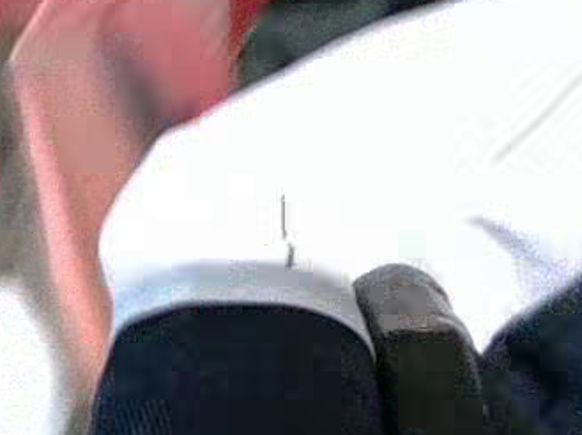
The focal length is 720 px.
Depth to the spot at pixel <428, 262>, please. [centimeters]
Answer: 9.8 cm.
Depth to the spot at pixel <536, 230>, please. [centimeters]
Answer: 10.5 cm.
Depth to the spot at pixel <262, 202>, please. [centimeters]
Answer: 9.1 cm.
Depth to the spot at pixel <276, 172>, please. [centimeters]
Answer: 9.7 cm.
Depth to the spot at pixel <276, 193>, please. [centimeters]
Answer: 9.3 cm.
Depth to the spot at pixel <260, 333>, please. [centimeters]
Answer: 6.8 cm.
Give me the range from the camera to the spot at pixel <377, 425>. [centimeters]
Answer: 6.3 cm.
